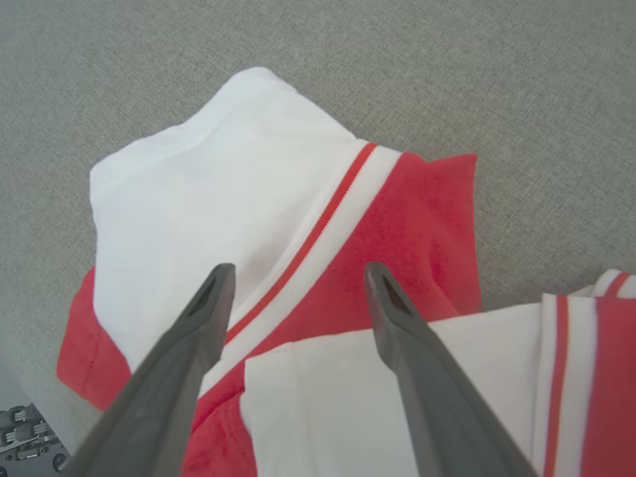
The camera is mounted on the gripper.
how far away is the surface at (212, 240) from the surface at (503, 241)
Use a full sentence.

The 3D distance between the surface at (503, 241) and the surface at (212, 240) comes to 4.8 inches.

Farther one, the surface at (63, 88) or the surface at (503, 241)? Use a full sentence.

Given the surface at (63, 88) and the surface at (503, 241), the farther one from the lens is the surface at (63, 88).

What's the camera depth reading for the surface at (207, 320)? Use a full sentence.

The camera sees the surface at (207, 320) at a depth of 3.2 inches.

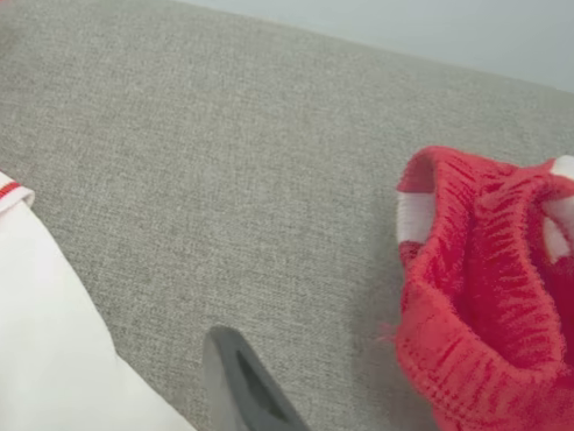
how far away is the surface at (408, 245) from the surface at (36, 344)
Use a full sentence.

The 3D distance between the surface at (36, 344) and the surface at (408, 245) comes to 4.6 inches.

Farther one, the surface at (36, 344) or the surface at (213, 49)? Use a full sentence.

Given the surface at (36, 344) and the surface at (213, 49), the farther one from the lens is the surface at (213, 49).

What's the camera depth reading for the surface at (348, 18)? Use a full sentence.

The camera sees the surface at (348, 18) at a depth of 18.6 inches.

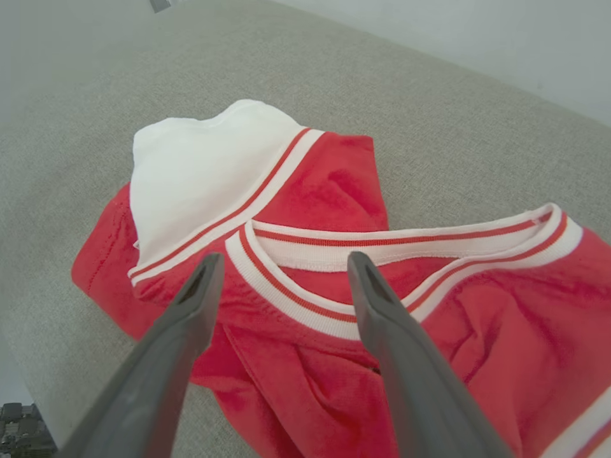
how far away is the surface at (381, 123) from the surface at (421, 21)
Use a full sentence.

The 3D distance between the surface at (421, 21) and the surface at (381, 123) comes to 12.2 inches.

Farther one, the surface at (443, 421) or the surface at (285, 24)? Use a full sentence.

Given the surface at (443, 421) and the surface at (285, 24), the farther one from the lens is the surface at (285, 24).

What's the camera depth reading for the surface at (280, 95)? Use a full sentence.

The camera sees the surface at (280, 95) at a depth of 11.1 inches.

